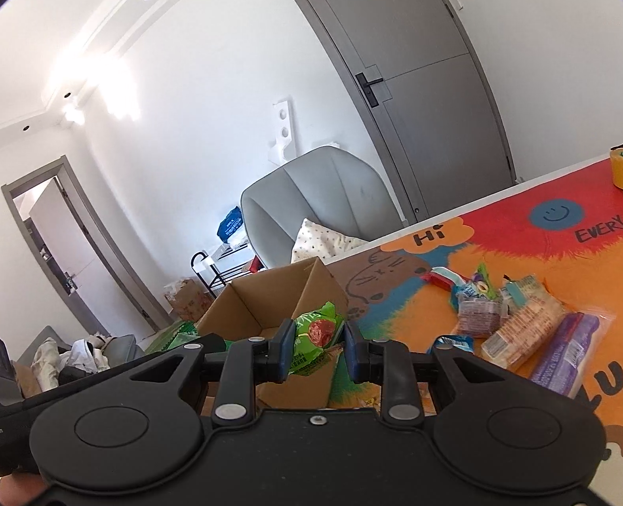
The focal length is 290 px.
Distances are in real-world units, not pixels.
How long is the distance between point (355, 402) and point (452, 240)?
0.282 m

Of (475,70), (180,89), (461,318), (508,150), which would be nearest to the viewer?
(461,318)

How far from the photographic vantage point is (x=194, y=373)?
7.6 centimetres

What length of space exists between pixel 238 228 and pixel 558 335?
2.080 m

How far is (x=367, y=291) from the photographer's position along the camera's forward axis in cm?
41.8

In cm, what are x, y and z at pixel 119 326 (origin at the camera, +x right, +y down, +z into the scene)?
(-214.0, 80.7, 271.2)

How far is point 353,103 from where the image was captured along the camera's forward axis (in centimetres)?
162.1

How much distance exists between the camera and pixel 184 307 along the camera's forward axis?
2.387 metres

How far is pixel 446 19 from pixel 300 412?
2.024m

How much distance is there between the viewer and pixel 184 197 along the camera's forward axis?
215.7 cm

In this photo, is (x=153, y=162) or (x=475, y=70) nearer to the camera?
(x=475, y=70)

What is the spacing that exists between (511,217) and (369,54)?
1557 millimetres

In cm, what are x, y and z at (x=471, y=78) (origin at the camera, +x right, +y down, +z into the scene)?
(97.4, -107.6, 138.4)

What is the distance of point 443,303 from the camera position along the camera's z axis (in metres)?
0.320

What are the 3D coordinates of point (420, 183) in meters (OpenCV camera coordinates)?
(0.707, -0.453, 1.795)

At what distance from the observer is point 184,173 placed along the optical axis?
6.730 ft

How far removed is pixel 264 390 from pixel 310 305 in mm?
111

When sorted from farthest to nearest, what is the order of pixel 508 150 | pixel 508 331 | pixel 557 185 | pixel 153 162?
pixel 153 162 > pixel 508 150 > pixel 557 185 > pixel 508 331

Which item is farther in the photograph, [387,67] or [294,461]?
[387,67]

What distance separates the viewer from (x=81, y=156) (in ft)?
6.719

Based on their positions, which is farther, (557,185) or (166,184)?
(166,184)

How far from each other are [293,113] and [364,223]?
1.130 m

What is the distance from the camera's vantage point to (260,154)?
74.54 inches
